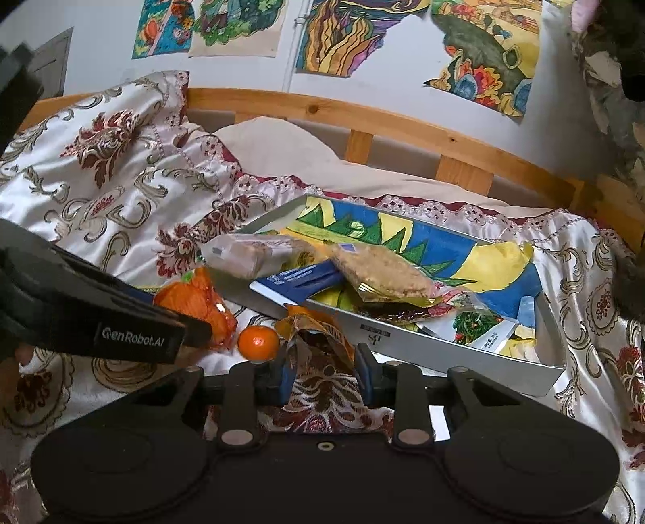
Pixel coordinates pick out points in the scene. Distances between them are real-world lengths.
| spatial distance the spot at pixel column 133, row 278 to the spot at pixel column 199, row 195 | 22.6 centimeters. |
| the spot at pixel column 127, row 127 z distance from camera | 37.7 centimeters. |
| the spot at pixel column 265, row 292 distance from lens | 23.0 centimeters. |
| which farther the spot at pixel column 133, row 278 vs the spot at pixel column 199, row 195 | The spot at pixel column 199, row 195. |
| the spot at pixel column 165, row 254/the spot at pixel column 537, row 166 closer to camera | The spot at pixel column 165, row 254. |
| the spot at pixel column 453, row 64 depth from viewpoint | 48.5 centimeters. |
